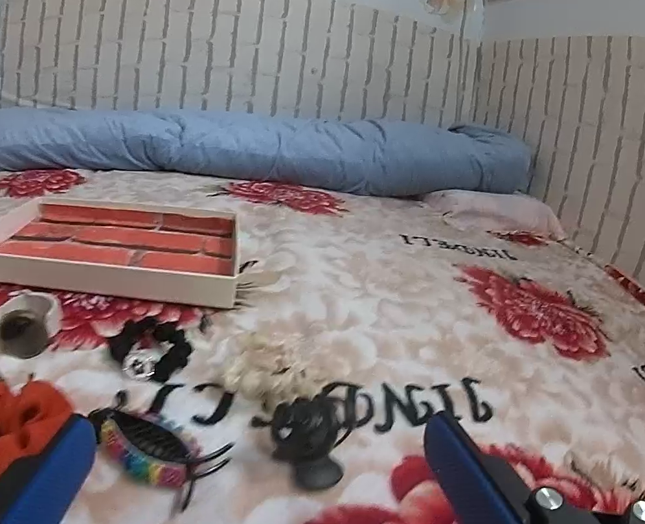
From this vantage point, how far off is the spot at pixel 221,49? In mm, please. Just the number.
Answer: 1218
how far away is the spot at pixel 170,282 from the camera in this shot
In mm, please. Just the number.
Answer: 368
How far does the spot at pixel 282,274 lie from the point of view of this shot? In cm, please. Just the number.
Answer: 48.4
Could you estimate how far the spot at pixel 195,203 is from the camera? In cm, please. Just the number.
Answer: 69.4
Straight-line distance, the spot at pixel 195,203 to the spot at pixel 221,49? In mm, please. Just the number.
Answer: 831
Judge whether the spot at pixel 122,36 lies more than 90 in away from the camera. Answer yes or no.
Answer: no
